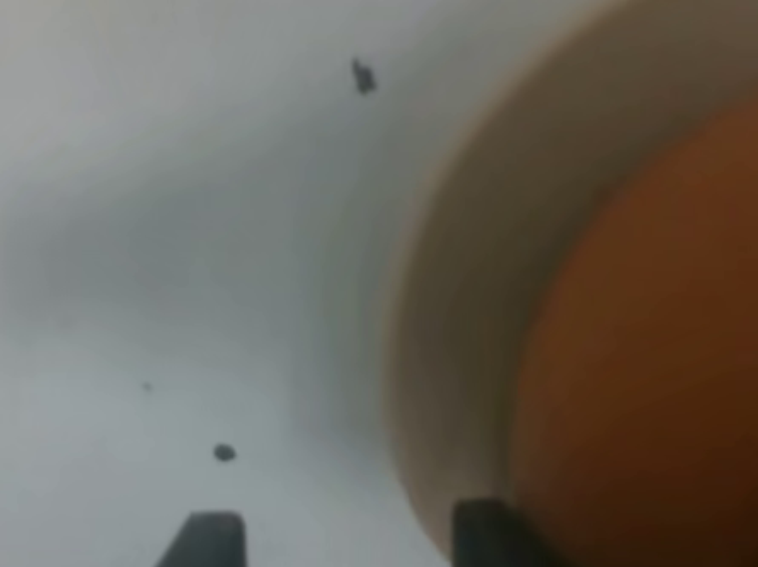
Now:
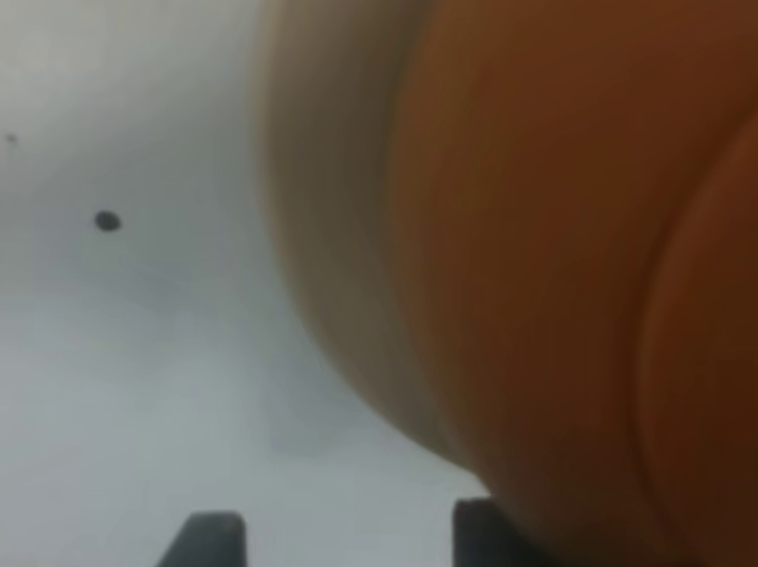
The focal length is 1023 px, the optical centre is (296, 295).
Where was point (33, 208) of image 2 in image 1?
[147, 441]
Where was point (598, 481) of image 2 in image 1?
out of view
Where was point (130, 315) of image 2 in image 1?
hidden
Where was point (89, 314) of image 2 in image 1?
hidden
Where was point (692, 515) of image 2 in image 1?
out of view
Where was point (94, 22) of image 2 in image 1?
[205, 294]
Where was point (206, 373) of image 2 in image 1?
out of view
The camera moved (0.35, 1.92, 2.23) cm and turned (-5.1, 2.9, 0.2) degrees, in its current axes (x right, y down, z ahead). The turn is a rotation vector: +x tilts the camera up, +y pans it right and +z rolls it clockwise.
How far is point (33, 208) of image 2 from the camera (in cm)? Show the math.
In image 1: (147, 441)
Lens distortion: small
Without the rotation = (147, 441) rotated by (5.1, -2.9, -0.2) degrees = (96, 350)
Disparity in y = 350 - 208 = 142 px
Pixels from centre = 350 - 295 = 55 px
Depth = (focal length * move down - pixels from centre * move ahead) / disparity = (1023 * 1.92 - 55 * 2.23) / 142 = (1964.16 - 122.65) / 142 = 1841.51 / 142 = 13.0 cm
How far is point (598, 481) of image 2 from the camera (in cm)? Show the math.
In image 1: out of view, so can't triangulate
Estimated depth: about 8.0 cm
